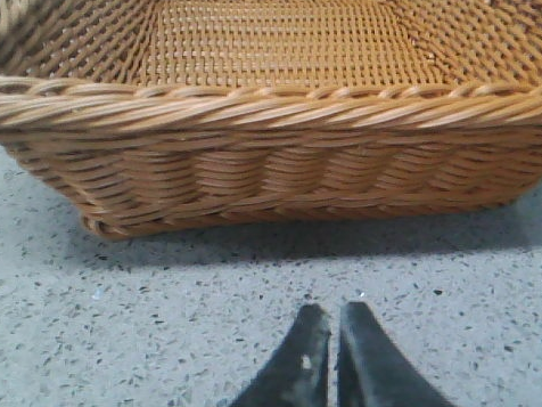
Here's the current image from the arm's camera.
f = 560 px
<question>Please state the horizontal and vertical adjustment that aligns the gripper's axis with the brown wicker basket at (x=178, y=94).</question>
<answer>left 40 mm / up 48 mm</answer>
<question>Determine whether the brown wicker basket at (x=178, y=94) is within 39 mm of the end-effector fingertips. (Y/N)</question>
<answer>N</answer>
